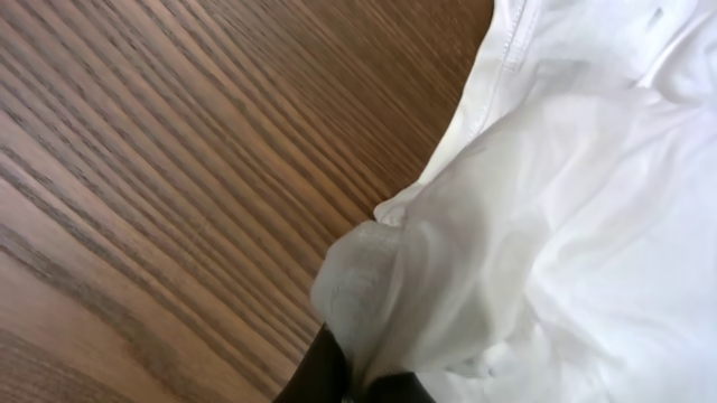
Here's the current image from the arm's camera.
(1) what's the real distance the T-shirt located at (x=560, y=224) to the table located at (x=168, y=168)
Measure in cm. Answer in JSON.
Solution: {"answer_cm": 17.8}
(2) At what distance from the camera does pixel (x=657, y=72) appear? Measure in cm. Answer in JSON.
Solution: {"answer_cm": 17.8}
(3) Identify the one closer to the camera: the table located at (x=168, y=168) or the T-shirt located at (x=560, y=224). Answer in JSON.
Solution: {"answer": "table"}
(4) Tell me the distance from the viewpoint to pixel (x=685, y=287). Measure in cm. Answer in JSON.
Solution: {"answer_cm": 20.4}
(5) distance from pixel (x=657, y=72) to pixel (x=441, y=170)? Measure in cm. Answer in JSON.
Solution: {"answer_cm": 12.0}
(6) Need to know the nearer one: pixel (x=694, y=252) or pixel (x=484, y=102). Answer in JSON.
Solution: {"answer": "pixel (x=484, y=102)"}
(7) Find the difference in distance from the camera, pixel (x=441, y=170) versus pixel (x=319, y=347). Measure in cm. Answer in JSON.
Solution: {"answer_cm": 9.6}
